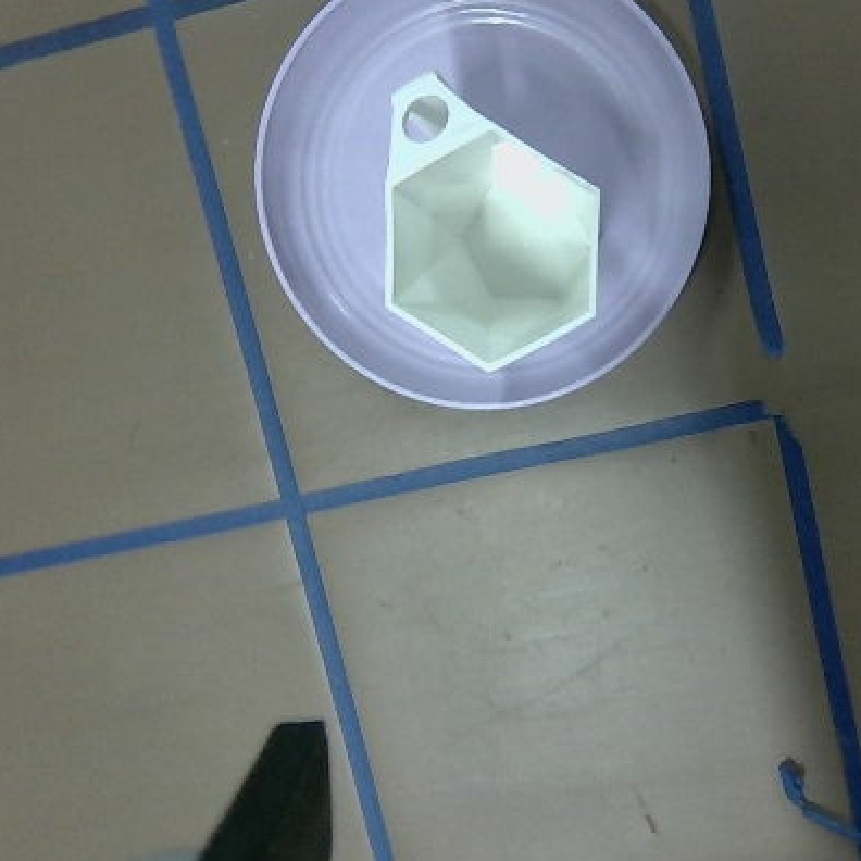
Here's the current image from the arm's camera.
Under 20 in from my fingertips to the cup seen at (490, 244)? yes
